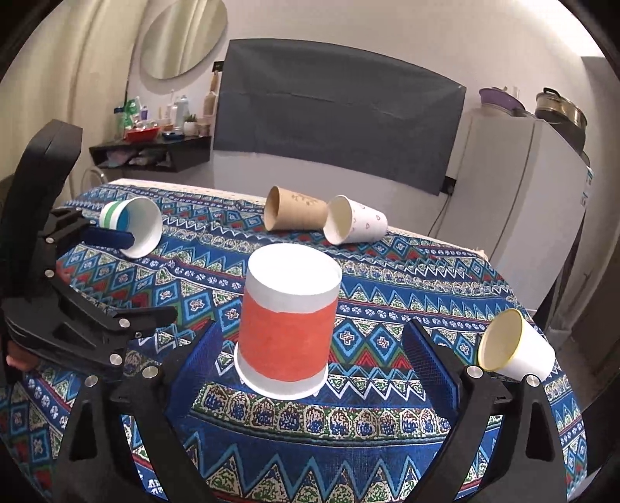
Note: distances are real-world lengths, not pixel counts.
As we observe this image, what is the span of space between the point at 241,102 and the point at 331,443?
118.8 centimetres

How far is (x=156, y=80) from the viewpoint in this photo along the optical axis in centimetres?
81.4

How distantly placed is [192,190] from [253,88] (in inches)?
28.75

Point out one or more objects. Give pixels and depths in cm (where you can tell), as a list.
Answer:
- yellow-rimmed cup [511,346]
- fridge [523,193]
- red-and-white paper cup [288,329]: 12.0 cm
- patterned tablecloth [387,271]: 32.3 cm

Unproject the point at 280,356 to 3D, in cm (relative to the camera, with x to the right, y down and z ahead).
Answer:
(-1.6, 5.7, 12.9)

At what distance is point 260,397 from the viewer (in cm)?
14.6

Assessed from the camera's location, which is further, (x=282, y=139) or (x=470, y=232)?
(x=282, y=139)

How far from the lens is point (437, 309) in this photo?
0.270 m

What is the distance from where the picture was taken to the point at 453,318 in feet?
0.845

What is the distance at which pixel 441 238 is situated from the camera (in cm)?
105.6

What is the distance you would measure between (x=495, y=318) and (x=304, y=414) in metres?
0.232

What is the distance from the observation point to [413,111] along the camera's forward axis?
84.6 centimetres

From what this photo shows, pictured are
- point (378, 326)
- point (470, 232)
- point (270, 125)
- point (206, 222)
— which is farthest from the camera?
point (270, 125)

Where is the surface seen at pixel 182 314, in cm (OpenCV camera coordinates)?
(-11.6, 5.3, 19.5)

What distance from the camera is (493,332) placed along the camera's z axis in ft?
0.671

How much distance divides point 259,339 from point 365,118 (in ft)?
3.423

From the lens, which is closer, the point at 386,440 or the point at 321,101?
the point at 386,440

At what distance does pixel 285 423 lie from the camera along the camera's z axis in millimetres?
132
